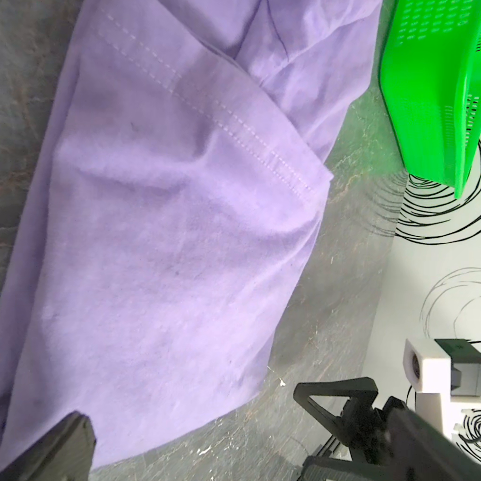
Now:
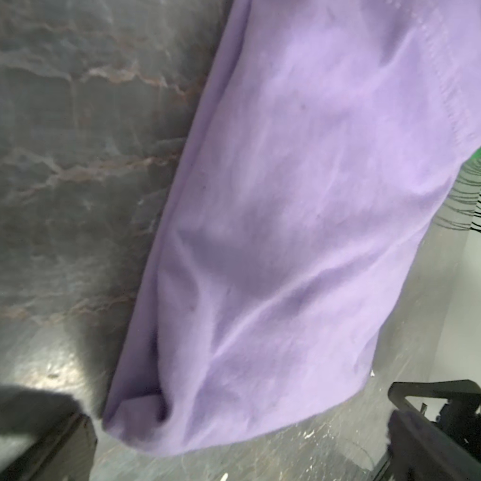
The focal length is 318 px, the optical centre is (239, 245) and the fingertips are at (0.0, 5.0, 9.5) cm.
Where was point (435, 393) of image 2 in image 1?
[334, 392]
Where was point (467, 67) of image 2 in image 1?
[285, 145]
